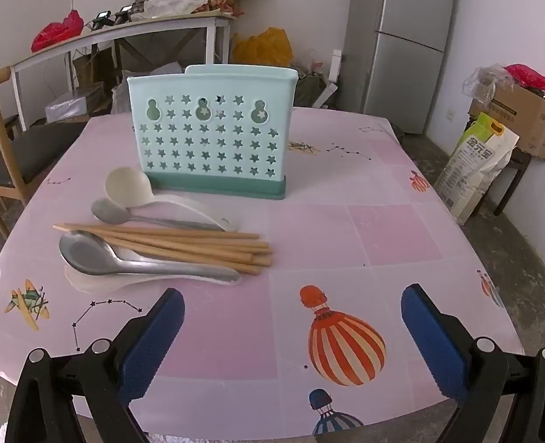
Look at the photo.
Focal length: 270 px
(1) The large metal spoon @ [89, 255] — depth, in centimetres?
Solution: 20.8 cm
(2) How far is it from the utensil holder @ [210, 132] over to the white ladle @ [128, 187], in centimetres?
Solution: 12.3 cm
(3) Find the depth of the utensil holder @ [210, 132]. Report lengths in centimetres.
Solution: 27.0 cm
(4) Order the pink patterned table @ [381, 233] and point [468, 80] by distance to the camera: which is closest?
Solution: the pink patterned table @ [381, 233]
(5) Has point [108, 332] got more than 7.3 cm of space between it and the camera? Yes or no?
Solution: yes
(6) What's the z-distance of point [224, 147] from the camera, in centimetres?
Solution: 28.2 cm
(7) Point [410, 246] — depth, in centimetres?
Solution: 26.8 cm
(8) Find out if the small metal spoon @ [109, 211] is farther than 20 cm from the camera
Yes or no?
Solution: yes
